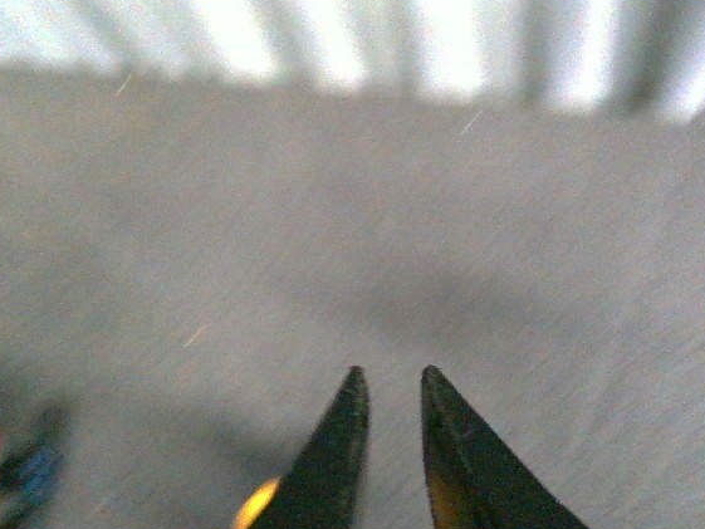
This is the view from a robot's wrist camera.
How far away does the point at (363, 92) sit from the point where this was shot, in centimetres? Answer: That's 55.3 cm.
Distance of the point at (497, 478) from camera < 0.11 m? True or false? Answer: True
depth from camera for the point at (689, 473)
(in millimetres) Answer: About 283 mm.
